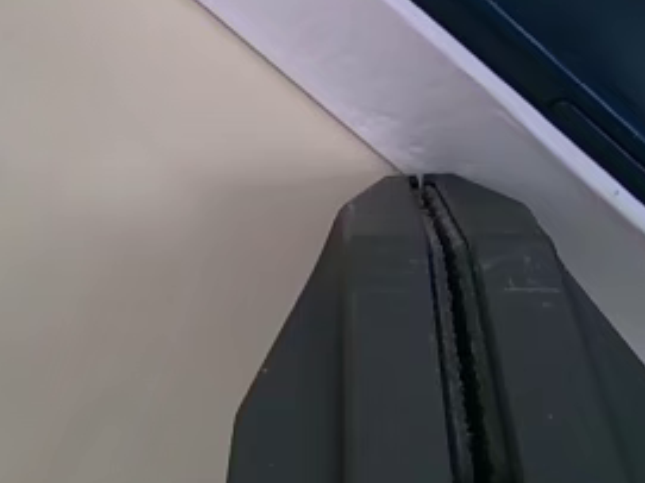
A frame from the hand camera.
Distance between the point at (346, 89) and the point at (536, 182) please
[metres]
0.022 m
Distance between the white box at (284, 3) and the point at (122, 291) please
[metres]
0.032 m
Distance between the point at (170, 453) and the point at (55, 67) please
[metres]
0.039 m
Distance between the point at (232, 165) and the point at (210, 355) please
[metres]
0.020 m
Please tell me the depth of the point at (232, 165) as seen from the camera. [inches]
3.8 in
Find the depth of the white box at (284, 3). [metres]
0.092 m
